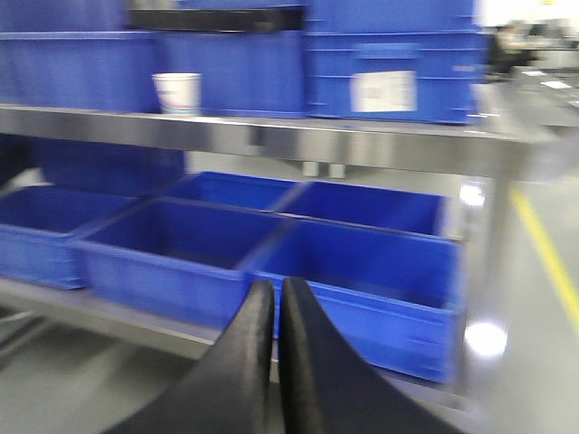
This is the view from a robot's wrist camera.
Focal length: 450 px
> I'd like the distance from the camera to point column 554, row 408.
Approximately 128cm
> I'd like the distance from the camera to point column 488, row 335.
Approximately 75cm
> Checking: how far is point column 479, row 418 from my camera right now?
Approximately 77cm
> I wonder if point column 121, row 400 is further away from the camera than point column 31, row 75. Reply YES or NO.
YES
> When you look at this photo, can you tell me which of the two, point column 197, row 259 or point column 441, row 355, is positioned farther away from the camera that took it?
Point column 197, row 259
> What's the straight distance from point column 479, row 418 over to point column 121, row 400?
Approximately 101cm
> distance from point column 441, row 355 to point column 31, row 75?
Approximately 107cm
